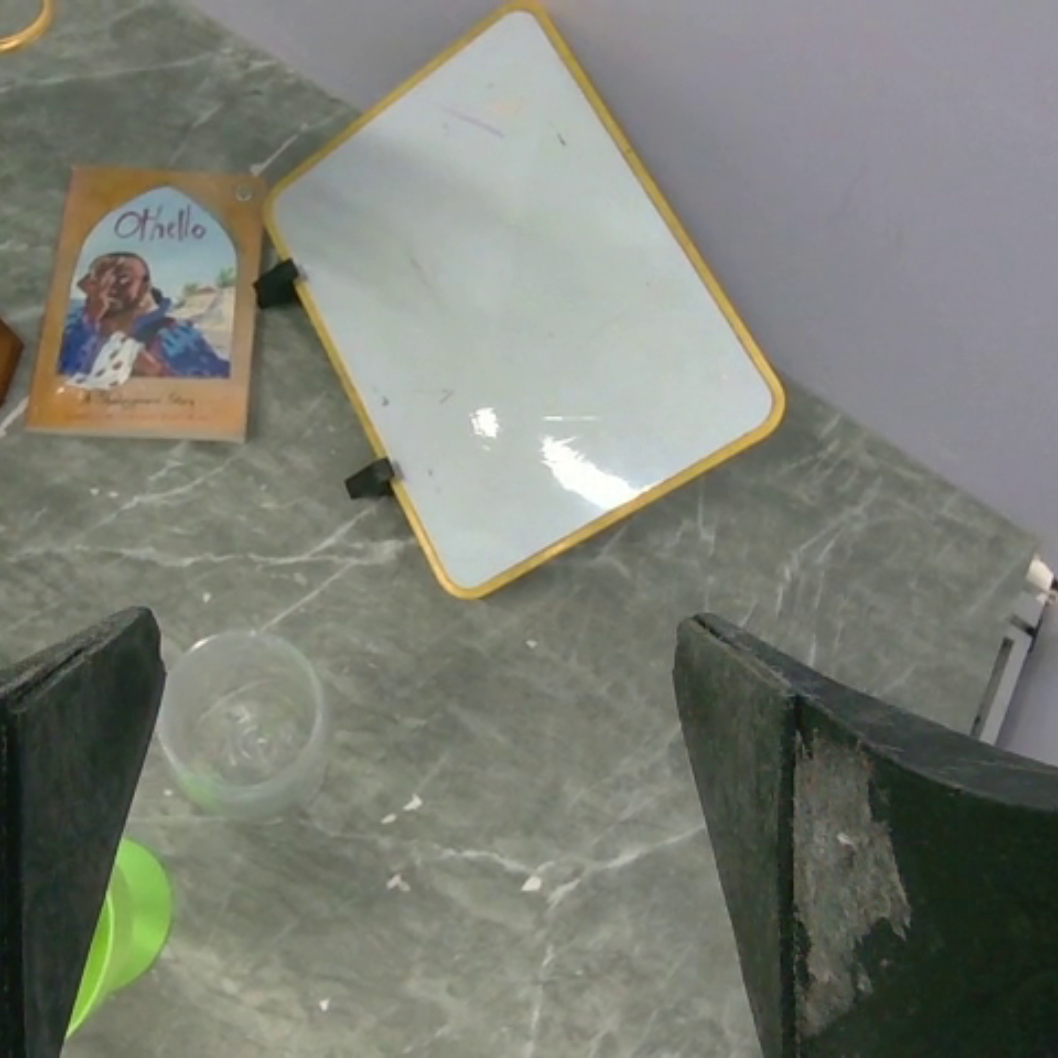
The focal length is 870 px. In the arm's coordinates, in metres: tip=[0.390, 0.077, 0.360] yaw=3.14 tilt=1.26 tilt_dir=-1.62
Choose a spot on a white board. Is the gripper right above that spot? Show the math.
White board: at (545, 358)
Going straight down, the gripper lands at: (351, 783)
Error right in the picture: about 0.095 m
Error up in the picture: about 0.222 m
Picture right, in the arm's axes = (cos(yaw), sin(yaw)) = (cos(3.14), sin(3.14)) = (-1.000, 0.002)
Picture up, in the arm's axes = (-sin(yaw), cos(yaw)) = (-0.002, -1.000)
Move = error right * picture right + error up * picture up = 0.095 * (-1.000, 0.002) + 0.222 * (-0.002, -1.000) = (-0.095, -0.222) m
Target = tip + move = (0.390, 0.077) + (-0.095, -0.222) = (0.295, -0.145) m
Distance to move = sqrt((-0.095)^2 + (-0.222)^2) = 0.241 m
Lined up (within 0.02 m)? 0.241 >= 0.02, so no
